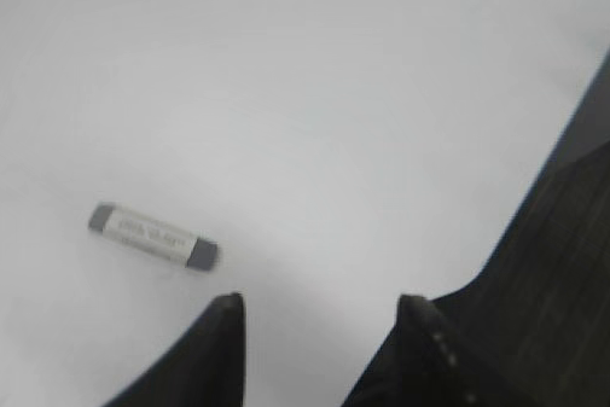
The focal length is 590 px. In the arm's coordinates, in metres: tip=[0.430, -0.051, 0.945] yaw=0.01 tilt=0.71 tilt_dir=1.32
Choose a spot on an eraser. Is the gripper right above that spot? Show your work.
Eraser: pixel (155, 238)
Where the gripper would land: (230, 364)
Offset right in the picture ≈ -0.041 m
Offset up in the picture ≈ 0.059 m
Picture right, in the arm's axes = (cos(yaw), sin(yaw)) = (cos(0.01), sin(0.01)) = (1.000, 0.010)
Picture up, in the arm's axes = (-sin(yaw), cos(yaw)) = (-0.010, 1.000)
Move = offset right * picture right + offset up * picture up = -0.041 * (1.000, 0.010) + 0.059 * (-0.010, 1.000) = (-0.042, 0.059) m
Goal = tip + move = (0.430, -0.051) + (-0.042, 0.059) = (0.388, 0.008) m
Distance to move = sqrt((-0.042)^2 + 0.059^2) = 0.072 m
Lined up (within 0.02 m)? 0.072 >= 0.02, so no
